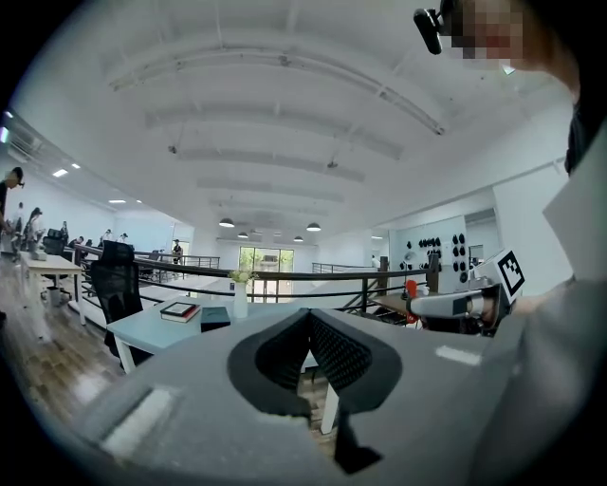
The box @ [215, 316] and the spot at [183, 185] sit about 5.00 m from each other.
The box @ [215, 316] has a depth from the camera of 0.65 m.
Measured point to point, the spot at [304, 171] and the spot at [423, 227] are 4.35 m apart.
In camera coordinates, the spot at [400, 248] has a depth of 4.90 m.
